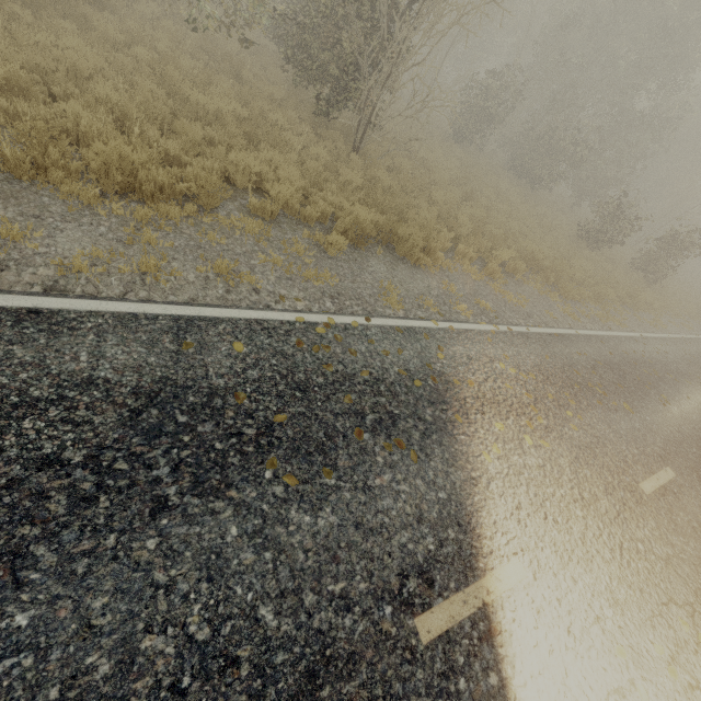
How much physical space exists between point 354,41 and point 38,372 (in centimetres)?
1221

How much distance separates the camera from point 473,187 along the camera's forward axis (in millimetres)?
16953

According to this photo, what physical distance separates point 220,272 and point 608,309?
1431 cm

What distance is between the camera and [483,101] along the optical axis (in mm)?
20562

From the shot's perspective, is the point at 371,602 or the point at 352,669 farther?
the point at 371,602

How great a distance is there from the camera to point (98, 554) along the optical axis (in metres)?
2.27

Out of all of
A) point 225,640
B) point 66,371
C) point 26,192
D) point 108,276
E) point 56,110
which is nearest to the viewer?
point 225,640

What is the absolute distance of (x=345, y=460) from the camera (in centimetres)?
355

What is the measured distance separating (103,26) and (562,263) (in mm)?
14273

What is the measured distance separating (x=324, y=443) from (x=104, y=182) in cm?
479

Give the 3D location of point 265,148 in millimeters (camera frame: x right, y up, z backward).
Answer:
(-2021, 4811, -8344)

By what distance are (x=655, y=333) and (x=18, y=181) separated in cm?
1837

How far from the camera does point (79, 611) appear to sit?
2.07 m

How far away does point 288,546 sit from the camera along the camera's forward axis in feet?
9.16

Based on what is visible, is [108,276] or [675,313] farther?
[675,313]

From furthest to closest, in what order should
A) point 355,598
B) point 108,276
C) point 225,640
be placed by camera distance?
point 108,276 → point 355,598 → point 225,640

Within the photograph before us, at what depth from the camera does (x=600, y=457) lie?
5684 mm

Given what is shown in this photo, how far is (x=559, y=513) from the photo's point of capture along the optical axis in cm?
439

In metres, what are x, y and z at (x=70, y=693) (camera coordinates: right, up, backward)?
(-1.48, -1.82, -1.86)

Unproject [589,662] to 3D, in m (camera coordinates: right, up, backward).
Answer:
(2.24, -2.92, -3.28)

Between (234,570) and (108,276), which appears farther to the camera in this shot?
(108,276)

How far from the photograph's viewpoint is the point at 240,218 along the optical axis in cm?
605

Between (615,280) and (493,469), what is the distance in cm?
1452
